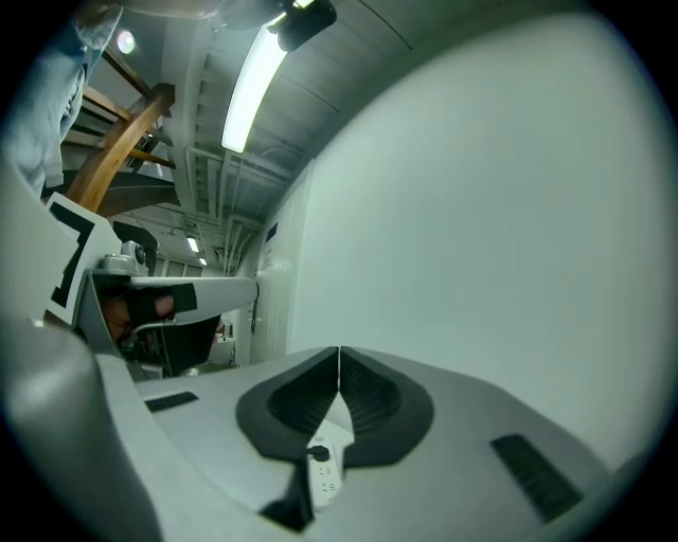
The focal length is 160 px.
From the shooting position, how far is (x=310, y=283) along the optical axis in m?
0.63

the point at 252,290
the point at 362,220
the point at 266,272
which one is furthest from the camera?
the point at 266,272

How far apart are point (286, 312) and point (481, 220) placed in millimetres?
810

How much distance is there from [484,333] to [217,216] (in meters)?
2.46

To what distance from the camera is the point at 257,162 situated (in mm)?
1030

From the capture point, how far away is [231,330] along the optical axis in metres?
2.90

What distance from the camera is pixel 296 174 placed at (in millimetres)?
1154

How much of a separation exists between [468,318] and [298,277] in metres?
0.66

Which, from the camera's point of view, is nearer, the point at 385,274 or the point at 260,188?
the point at 385,274

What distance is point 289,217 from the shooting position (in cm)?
100.4

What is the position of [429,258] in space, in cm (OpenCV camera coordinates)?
(17.9, -2.2, 29.7)

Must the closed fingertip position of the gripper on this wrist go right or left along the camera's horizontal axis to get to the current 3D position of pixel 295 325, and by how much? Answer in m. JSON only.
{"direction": "left", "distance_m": 0.194}

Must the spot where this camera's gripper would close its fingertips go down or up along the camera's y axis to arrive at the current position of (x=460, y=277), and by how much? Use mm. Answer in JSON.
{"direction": "up", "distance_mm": 39}

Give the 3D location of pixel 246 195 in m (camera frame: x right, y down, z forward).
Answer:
(-1.010, -0.802, 1.488)

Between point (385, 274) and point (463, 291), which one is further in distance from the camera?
point (385, 274)

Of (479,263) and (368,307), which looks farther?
(368,307)

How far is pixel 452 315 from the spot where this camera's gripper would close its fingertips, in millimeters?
248

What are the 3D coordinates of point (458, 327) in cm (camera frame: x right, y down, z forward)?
(20.3, 10.0, 23.2)

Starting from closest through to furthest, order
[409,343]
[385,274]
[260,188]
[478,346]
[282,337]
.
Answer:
1. [478,346]
2. [409,343]
3. [385,274]
4. [282,337]
5. [260,188]

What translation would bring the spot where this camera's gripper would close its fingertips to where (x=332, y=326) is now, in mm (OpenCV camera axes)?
(-19, 126, 382)

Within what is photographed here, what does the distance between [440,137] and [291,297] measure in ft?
2.67

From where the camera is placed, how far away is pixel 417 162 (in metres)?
0.34

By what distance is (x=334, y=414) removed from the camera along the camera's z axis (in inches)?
15.69

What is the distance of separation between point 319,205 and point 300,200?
0.922 feet

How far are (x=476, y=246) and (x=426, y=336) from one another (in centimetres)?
18.9

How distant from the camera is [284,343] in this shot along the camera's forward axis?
0.73 m

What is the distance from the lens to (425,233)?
1.021 feet
